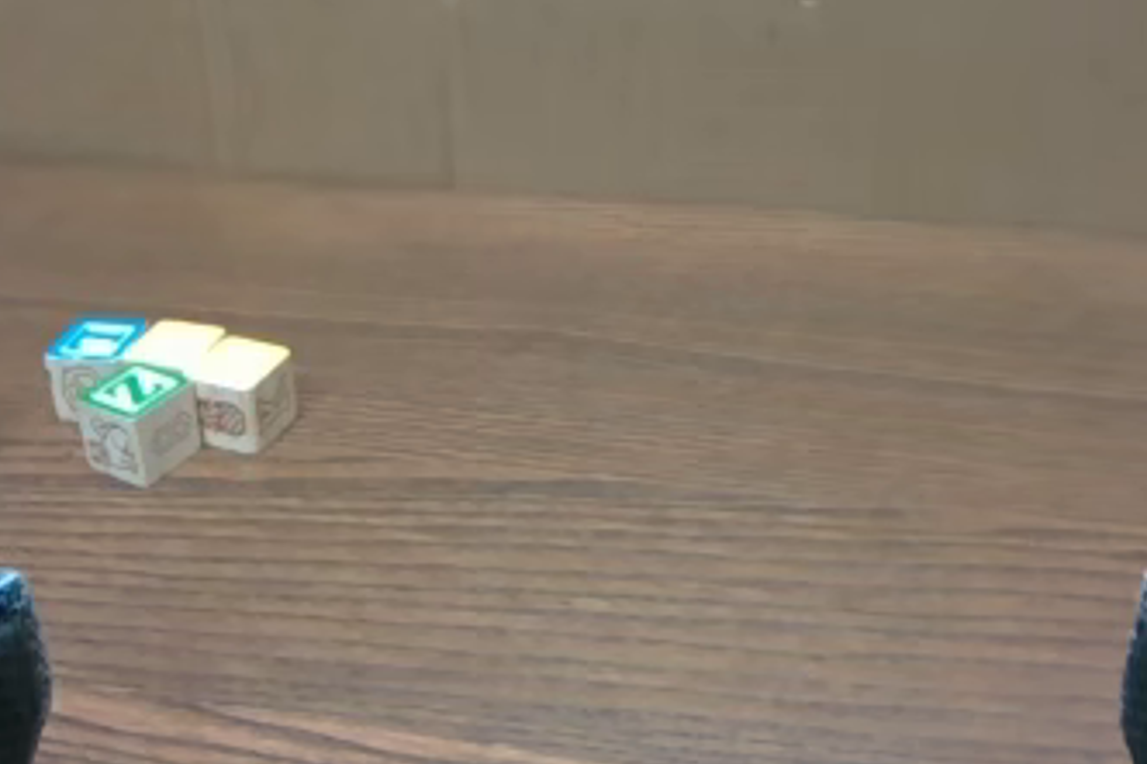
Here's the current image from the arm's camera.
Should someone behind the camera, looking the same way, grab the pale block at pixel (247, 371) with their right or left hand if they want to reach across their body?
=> Right
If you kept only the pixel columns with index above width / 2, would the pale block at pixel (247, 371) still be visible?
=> No
